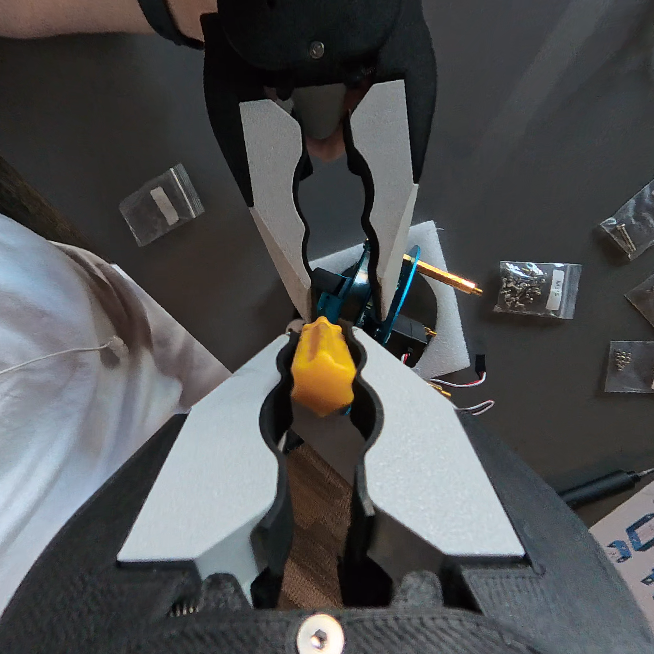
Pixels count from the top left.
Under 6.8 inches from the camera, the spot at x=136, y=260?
nope
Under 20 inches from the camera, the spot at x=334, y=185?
yep
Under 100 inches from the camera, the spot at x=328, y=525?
yep
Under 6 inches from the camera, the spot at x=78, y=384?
nope
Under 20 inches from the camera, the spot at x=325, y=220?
yep
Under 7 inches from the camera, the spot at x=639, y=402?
nope
